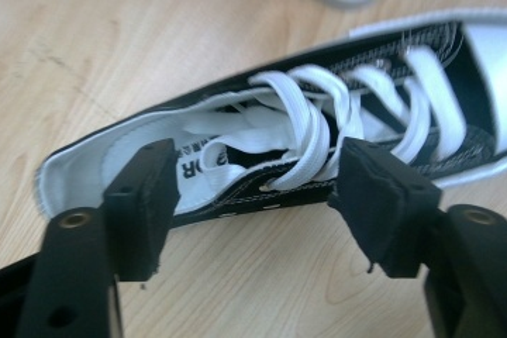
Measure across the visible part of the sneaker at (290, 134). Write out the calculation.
Physical size: about 8.0 cm
Opposite edges: (280, 61), (301, 204)
Apparent size = sqrt((301 - 280)^2 + (204 - 61)^2) = 145 px
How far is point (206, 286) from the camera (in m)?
0.194
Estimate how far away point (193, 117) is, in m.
0.167
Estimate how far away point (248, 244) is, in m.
0.191
